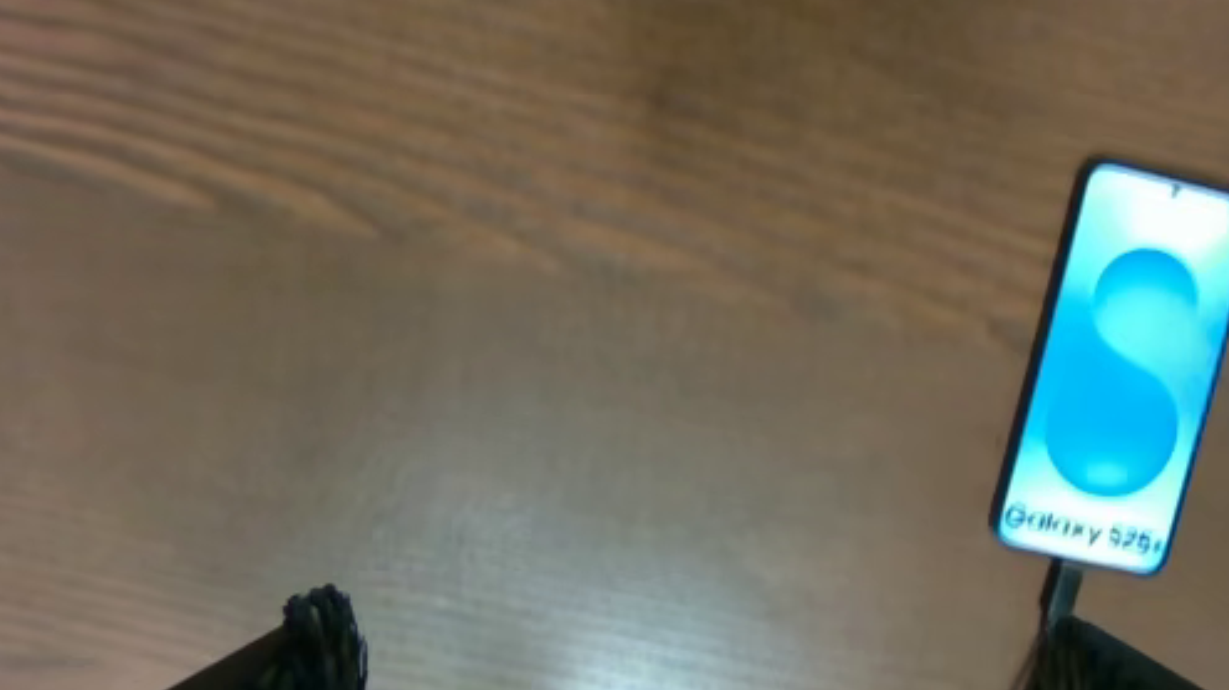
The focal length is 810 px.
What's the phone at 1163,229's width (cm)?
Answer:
7.5cm
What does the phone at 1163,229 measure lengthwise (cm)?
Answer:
15.8cm.
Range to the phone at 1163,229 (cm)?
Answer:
Close to 31.6cm.
